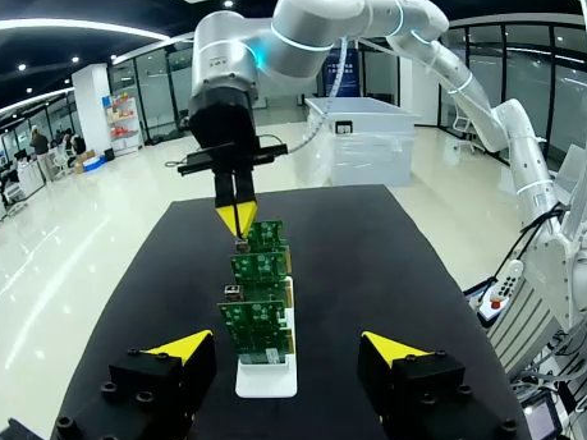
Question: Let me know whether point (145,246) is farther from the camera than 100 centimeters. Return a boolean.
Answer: false

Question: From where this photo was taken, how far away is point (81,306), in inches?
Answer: about 56.6 inches

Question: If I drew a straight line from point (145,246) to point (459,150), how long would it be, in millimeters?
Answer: about 5056 millimeters

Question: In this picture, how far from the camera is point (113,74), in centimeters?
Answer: about 463.7 centimeters

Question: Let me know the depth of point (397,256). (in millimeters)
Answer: about 524 millimeters

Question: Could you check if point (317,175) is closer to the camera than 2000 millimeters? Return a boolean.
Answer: false

